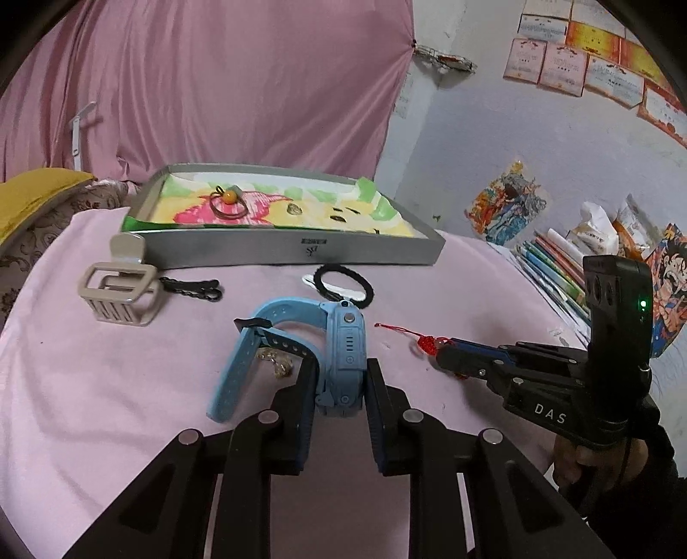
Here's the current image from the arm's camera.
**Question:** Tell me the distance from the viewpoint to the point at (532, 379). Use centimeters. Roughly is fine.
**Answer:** 12 cm

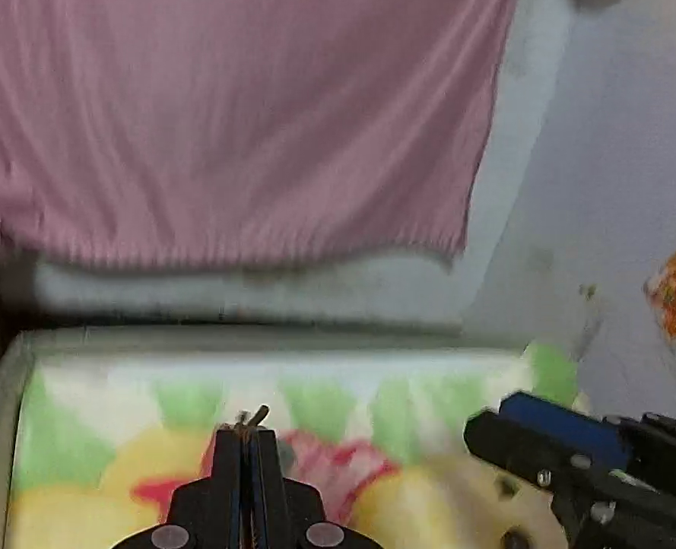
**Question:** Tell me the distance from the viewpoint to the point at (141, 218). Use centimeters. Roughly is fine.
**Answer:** 101 cm

